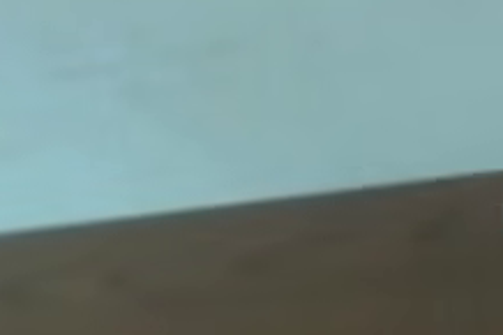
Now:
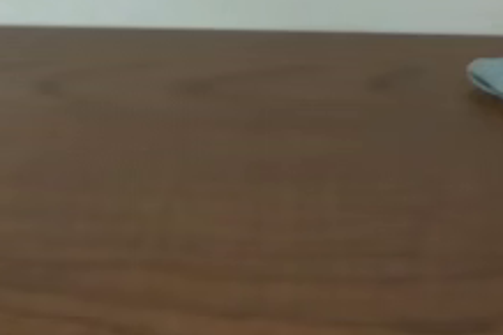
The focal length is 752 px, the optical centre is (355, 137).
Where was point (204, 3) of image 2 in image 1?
[252, 177]
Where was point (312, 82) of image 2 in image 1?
[361, 241]
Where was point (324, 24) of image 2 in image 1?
[365, 180]
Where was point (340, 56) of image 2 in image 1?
[384, 211]
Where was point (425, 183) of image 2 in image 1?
[481, 333]
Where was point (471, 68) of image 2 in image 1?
out of view
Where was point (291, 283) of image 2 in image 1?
out of view
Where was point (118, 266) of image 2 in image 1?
out of view
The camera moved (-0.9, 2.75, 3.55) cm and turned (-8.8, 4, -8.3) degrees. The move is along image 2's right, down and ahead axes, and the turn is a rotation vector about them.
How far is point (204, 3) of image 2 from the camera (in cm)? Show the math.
Match in image 1: (252, 177)
Lens distortion: small
Without the rotation = (252, 177) rotated by (8.8, -4, 8.3) degrees = (201, 42)
Shift in y = 42 - 3 = 39 px
Pixels from centre = 42 - 137 = -95 px
Depth = (focal length * move down - pixels from centre * move ahead) / shift = (752 * 2.75 - (-95) * 3.55) / 39 = (2068 - (-337.25)) / 39 = 2405.25 / 39 = 61.7 cm
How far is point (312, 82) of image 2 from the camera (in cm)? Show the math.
Match in image 1: (361, 241)
Lens distortion: small
Without the rotation = (361, 241) rotated by (8.8, -4, 8.3) degrees = (302, 121)
Shift in y = 121 - 82 = 39 px
Pixels from centre = 121 - 137 = -16 px
Depth = (focal length * move down - pixels from centre * move ahead) / shift = (752 * 2.75 - (-16) * 3.55) / 39 = (2068 - (-56.8)) / 39 = 2124.8 / 39 = 54.5 cm
